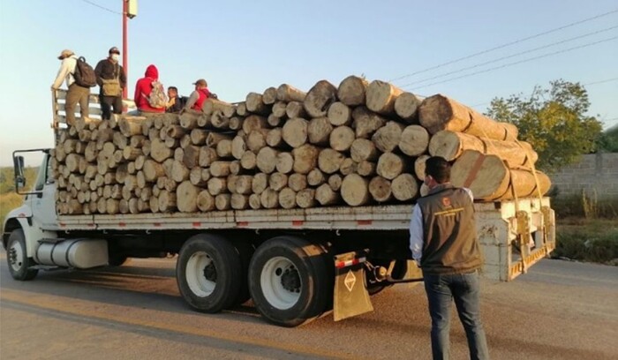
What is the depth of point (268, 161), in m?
6.402
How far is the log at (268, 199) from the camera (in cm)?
636.7
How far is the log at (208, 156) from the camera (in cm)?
695.3
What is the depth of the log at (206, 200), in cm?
701.2
